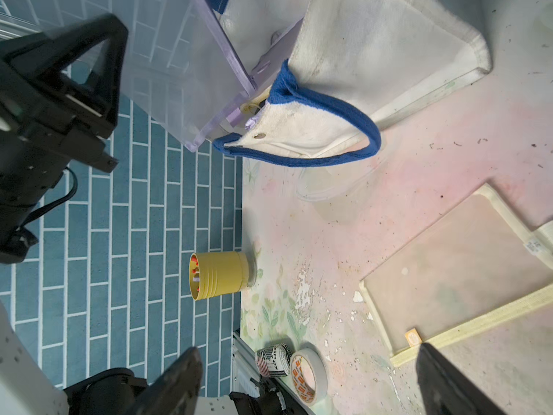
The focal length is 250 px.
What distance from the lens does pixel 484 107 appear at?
253mm

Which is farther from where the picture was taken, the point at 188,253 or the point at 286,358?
the point at 188,253

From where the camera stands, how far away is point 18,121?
0.605 feet

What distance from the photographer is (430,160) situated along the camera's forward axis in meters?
0.30

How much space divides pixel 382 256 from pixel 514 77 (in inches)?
9.70

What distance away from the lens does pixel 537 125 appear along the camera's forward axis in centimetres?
21.6

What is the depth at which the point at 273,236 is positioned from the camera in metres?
0.64

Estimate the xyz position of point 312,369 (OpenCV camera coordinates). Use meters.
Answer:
(0.070, 0.287, 0.460)

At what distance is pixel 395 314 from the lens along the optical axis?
0.34 m

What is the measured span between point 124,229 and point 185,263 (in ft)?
0.59

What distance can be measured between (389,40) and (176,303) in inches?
30.88

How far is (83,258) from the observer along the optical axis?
65.3 centimetres

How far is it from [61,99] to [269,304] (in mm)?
564

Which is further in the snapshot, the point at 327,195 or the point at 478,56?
the point at 327,195

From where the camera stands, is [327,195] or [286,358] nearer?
[327,195]

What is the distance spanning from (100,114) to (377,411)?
1.606 feet

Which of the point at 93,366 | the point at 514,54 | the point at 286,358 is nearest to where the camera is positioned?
the point at 514,54

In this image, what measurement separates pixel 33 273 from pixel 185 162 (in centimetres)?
40.9

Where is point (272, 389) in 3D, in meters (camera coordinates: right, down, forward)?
(-0.007, 0.412, 0.596)

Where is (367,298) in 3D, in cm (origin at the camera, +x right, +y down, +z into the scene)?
(14.6, 13.4, 37.6)

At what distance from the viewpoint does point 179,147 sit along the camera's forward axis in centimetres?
76.6

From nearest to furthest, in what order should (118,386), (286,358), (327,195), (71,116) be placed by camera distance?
(71,116)
(118,386)
(327,195)
(286,358)

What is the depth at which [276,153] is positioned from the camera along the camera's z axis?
0.34 metres
